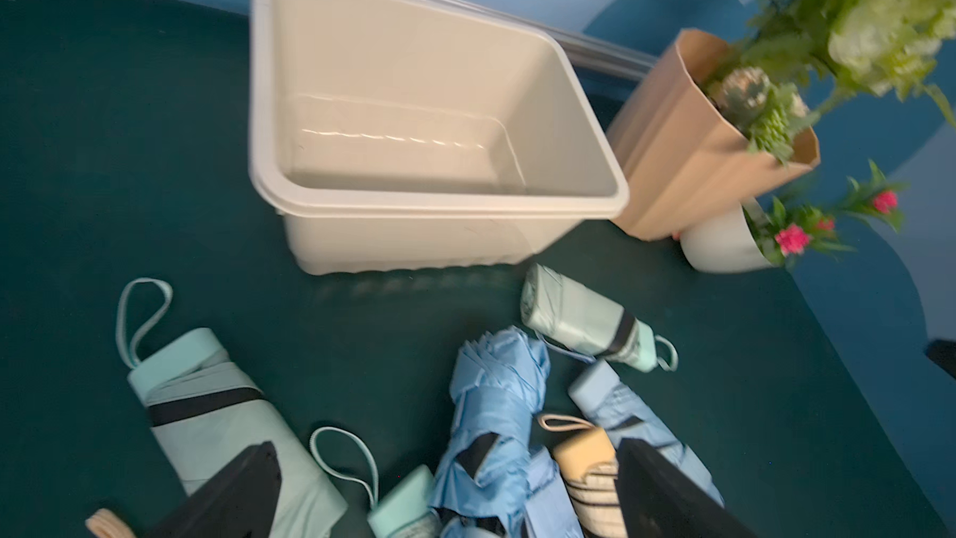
the ribbed peach flower pot at [691, 168] side relative to gripper (left/right) ... Right.
fingertips to the blue umbrella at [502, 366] along approach axis ... 141 millimeters.
the blue umbrella offset left or right of the jaws ... 44 millimeters right.
